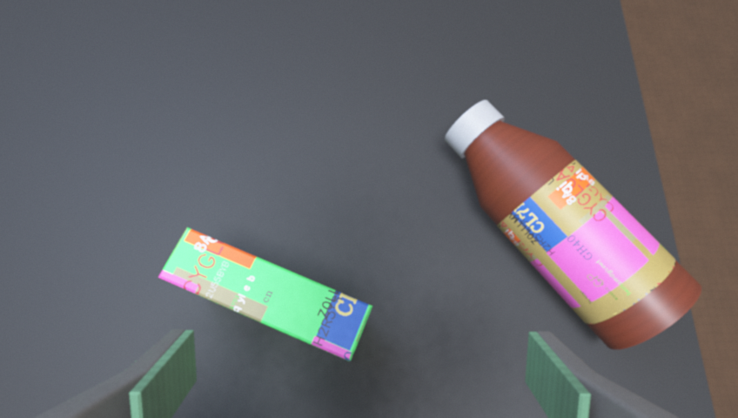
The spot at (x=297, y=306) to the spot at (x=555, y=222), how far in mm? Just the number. 121
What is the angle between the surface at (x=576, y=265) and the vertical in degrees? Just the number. 40
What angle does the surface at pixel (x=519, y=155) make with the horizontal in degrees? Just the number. 28
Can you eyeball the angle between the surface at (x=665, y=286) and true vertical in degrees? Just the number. 89
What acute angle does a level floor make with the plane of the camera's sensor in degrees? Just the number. 19
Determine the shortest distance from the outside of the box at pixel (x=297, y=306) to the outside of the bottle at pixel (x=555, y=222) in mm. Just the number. 81
